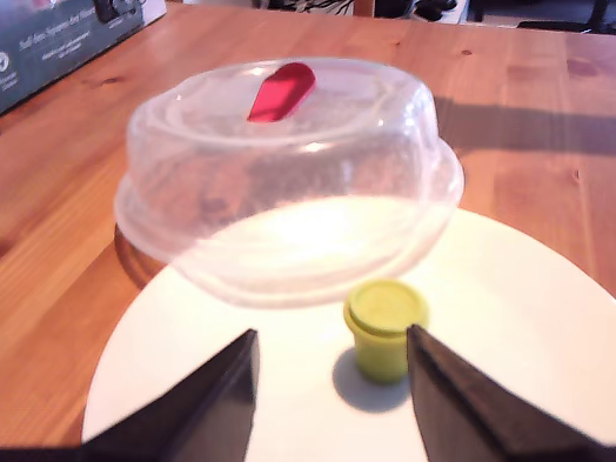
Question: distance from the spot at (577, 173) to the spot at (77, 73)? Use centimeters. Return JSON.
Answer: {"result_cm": 40.3}

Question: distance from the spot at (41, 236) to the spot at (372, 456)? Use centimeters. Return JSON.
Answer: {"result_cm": 21.4}

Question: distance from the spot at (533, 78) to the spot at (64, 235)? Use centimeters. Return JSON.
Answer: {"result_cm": 36.3}

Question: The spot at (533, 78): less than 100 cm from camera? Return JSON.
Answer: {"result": true}

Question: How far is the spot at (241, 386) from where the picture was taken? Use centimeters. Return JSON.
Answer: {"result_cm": 11.2}

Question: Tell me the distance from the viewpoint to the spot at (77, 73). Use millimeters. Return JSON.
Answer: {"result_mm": 466}

